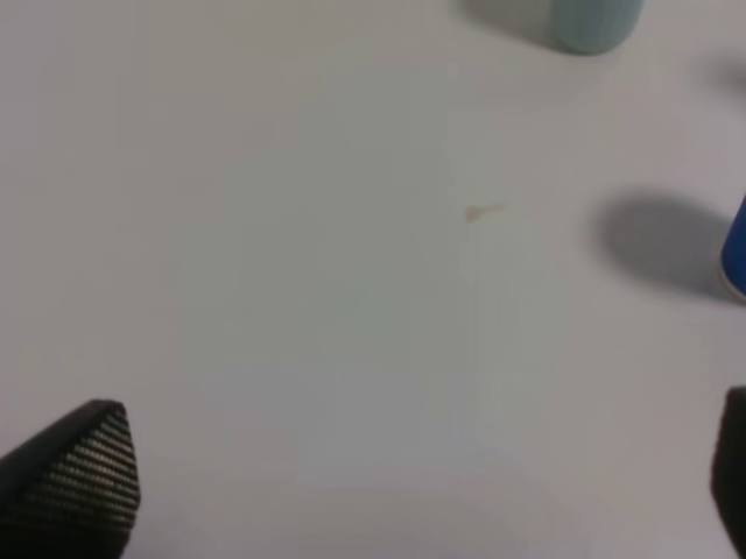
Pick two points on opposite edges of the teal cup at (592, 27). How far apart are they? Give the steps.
True span ≈ 5.6 cm
Opposite edges: (551, 27), (634, 27)
Span in the image = 634 − 551 = 83 px
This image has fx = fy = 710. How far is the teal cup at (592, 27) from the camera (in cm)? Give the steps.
Distance = focal length × true span / span in the image = 710 × 5.6 / 83 = 47.9 cm
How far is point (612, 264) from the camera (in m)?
0.416
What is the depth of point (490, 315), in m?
0.401
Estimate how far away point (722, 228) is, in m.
0.425
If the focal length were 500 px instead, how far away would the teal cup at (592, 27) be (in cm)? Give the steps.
Distance = focal length × true span / span in the image = 500 × 5.6 / 83 = 33.7 cm
